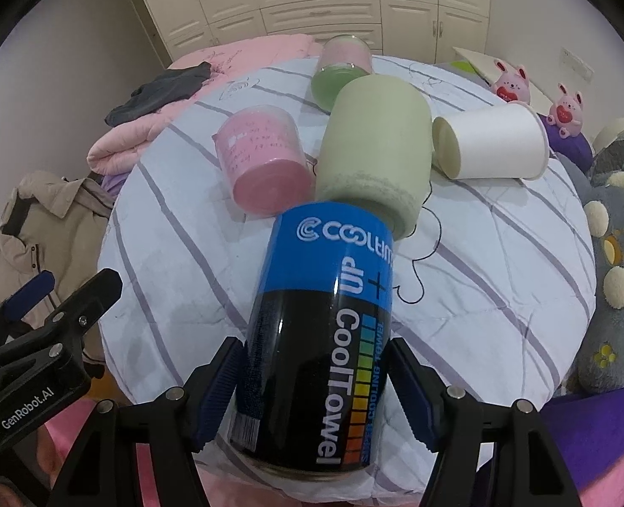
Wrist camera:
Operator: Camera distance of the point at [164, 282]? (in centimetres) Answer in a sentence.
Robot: In camera coordinates, the point at [164, 282] has a depth of 17.7 centimetres.
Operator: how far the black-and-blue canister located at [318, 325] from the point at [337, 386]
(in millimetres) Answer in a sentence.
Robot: The straight-line distance between the black-and-blue canister located at [318, 325] and the point at [337, 386] is 23 millimetres.
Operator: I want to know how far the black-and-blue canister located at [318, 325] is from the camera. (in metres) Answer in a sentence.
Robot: The black-and-blue canister located at [318, 325] sits 0.089 metres from the camera.
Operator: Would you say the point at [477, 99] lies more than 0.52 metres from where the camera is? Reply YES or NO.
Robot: NO.
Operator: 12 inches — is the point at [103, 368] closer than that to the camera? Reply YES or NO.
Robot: NO.
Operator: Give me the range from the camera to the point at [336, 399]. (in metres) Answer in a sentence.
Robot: Measured from the camera, the point at [336, 399] is 0.078 metres away.
